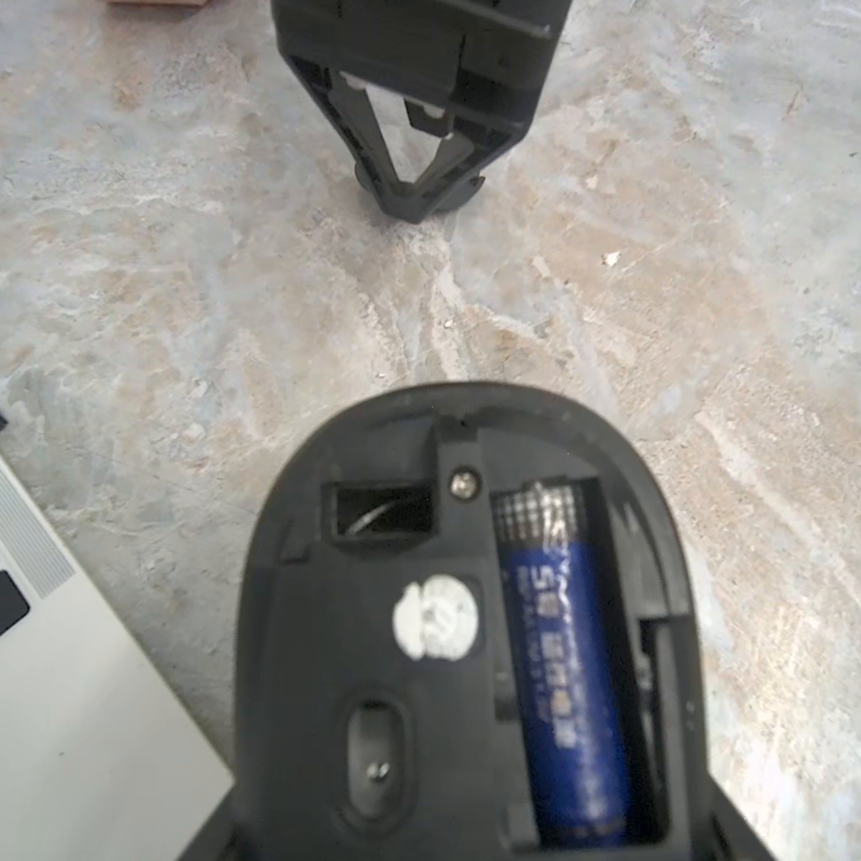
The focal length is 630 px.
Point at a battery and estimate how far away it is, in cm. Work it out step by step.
Position in the image: (570, 716)
Opposite edges: (517, 671), (608, 658)
Apparent size = √((608 − 517)² + (671 − 658)²) = 92 px
Real size ≈ 1.1 cm
Depth = focal length × real size / apparent size = 630 × 1.1 / 92 = 7.5 cm
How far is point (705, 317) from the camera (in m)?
0.249
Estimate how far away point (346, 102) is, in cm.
20.1
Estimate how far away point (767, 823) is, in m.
0.167
